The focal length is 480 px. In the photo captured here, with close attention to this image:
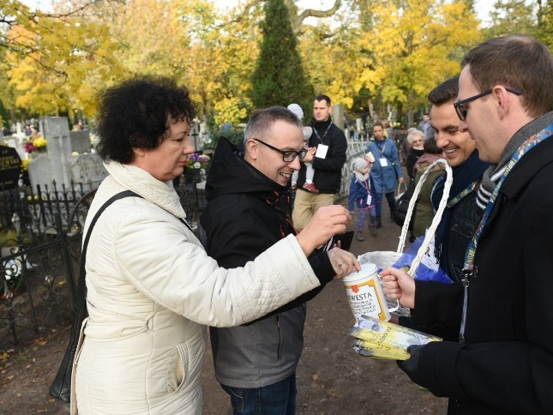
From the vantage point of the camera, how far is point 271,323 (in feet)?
7.10

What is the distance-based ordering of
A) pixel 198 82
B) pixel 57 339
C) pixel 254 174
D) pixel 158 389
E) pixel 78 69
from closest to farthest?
pixel 158 389, pixel 254 174, pixel 57 339, pixel 78 69, pixel 198 82

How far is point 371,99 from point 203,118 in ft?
47.6

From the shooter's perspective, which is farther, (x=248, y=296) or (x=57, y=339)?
(x=57, y=339)

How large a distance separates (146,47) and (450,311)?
22.8 meters

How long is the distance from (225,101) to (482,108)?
47.7ft

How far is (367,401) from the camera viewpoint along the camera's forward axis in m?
3.78

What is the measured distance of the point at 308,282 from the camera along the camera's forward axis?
5.25 ft

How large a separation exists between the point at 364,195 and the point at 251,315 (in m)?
6.87

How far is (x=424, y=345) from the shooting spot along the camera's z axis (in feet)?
4.52

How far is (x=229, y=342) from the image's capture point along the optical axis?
2163 mm

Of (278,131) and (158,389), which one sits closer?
(158,389)

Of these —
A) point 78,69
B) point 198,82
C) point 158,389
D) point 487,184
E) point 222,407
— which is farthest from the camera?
point 198,82

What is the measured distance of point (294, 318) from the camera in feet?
7.45

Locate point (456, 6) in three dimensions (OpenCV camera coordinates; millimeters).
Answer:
(6563, -7324, 17364)

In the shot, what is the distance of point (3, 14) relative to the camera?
6321 millimetres

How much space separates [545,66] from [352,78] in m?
15.2

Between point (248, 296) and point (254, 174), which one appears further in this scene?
point (254, 174)

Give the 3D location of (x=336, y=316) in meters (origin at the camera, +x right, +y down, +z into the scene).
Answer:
(0.67, 1.21, 5.35)

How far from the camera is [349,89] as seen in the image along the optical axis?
52.8ft

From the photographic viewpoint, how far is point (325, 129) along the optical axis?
6894mm

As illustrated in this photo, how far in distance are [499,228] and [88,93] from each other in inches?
263

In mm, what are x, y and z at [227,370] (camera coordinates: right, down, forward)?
(-217, 729, 2170)
